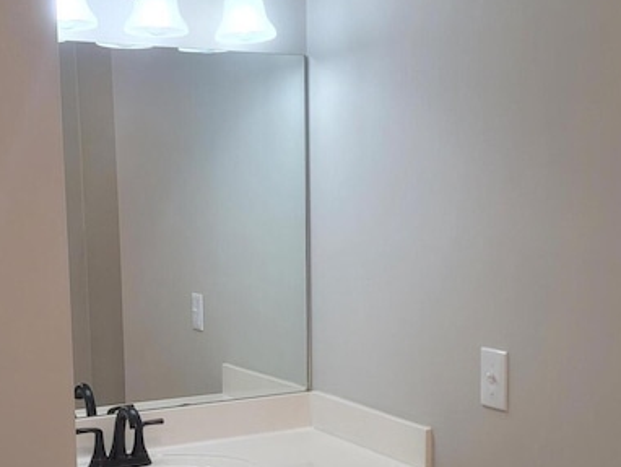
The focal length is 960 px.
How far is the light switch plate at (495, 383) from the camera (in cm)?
204.5
